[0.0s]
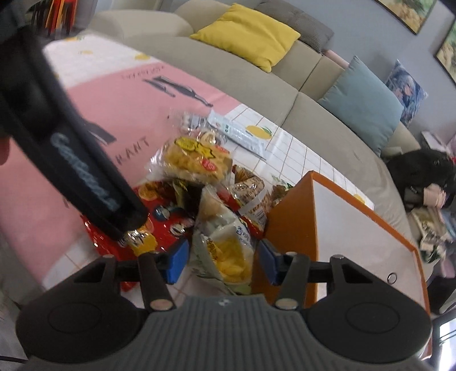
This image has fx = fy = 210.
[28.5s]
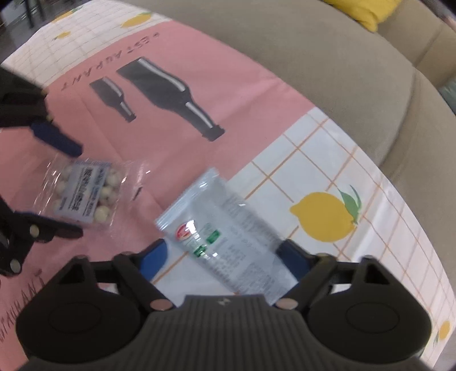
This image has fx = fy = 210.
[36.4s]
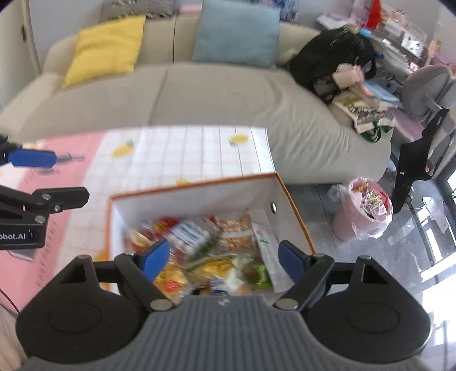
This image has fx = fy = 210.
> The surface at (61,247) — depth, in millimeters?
352
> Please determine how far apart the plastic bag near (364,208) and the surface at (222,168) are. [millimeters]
575
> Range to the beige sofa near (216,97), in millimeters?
721
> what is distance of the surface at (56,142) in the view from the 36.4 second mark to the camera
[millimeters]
560
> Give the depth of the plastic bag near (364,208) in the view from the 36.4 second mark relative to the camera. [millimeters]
685
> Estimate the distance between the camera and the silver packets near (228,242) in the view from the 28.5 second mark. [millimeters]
161
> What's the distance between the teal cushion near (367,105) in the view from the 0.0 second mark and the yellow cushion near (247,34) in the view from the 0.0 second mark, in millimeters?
714
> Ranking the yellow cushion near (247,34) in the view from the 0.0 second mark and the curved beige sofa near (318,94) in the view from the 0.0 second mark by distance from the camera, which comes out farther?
curved beige sofa
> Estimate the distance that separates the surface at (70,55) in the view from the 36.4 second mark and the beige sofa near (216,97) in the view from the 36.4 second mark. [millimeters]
1106
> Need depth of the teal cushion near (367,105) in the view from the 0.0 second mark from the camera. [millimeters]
866
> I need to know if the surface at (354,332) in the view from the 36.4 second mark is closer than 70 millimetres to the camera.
Yep
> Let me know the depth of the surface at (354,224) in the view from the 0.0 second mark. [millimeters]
259
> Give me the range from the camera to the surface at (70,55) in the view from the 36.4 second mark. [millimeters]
870
